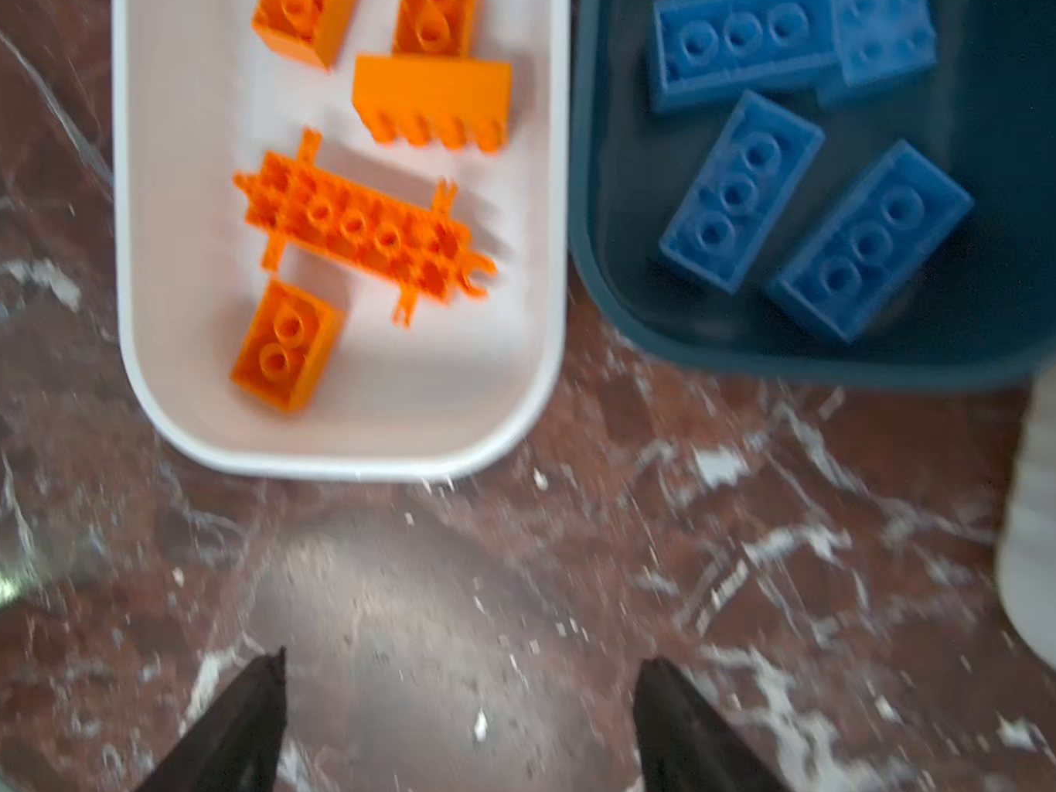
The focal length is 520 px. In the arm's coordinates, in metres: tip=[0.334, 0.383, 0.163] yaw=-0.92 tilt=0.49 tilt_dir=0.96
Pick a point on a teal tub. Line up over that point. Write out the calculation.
Teal tub: at (774, 364)
Spot straight below the gripper: (499, 497)
Gap right in the picture ~ 0.090 m
Gap up in the picture ~ 0.056 m
Picture right, in the arm's axes = (cos(yaw), sin(yaw)) = (cos(-0.92), sin(-0.92)) = (0.606, -0.796)
Picture up, in the arm's axes = (-sin(yaw), cos(yaw)) = (0.796, 0.606)
Move = gap right * picture right + gap up * picture up = 0.090 * (0.606, -0.796) + 0.056 * (0.796, 0.606) = (0.099, -0.038) m
New position = tip + move = (0.334, 0.383) + (0.099, -0.038) = (0.433, 0.345) m
Distance to move = sqrt(0.099**2 + (-0.038)**2) = 0.106 m
Lined up to begin with (within 0.02 m)? 0.106 >= 0.02, so no
